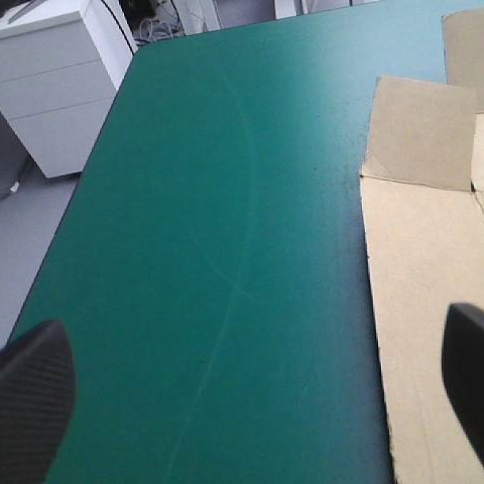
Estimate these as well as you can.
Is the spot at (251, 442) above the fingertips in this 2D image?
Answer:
No.
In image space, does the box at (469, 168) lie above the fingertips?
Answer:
Yes.
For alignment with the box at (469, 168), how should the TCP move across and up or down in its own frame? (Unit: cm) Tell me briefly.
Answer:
Go 18.8 cm to the right and 4.1 cm down.
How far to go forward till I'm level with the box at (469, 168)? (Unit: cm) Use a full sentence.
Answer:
To be level with the box at (469, 168), the gripper must still advance 31.1 cm.
